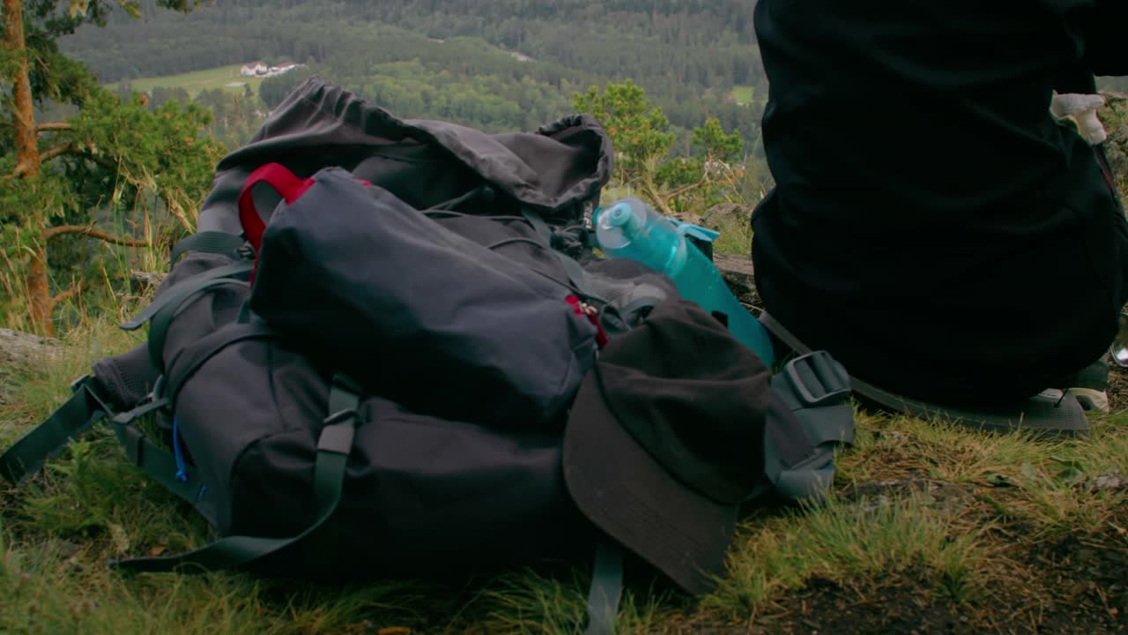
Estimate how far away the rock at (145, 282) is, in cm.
355.5
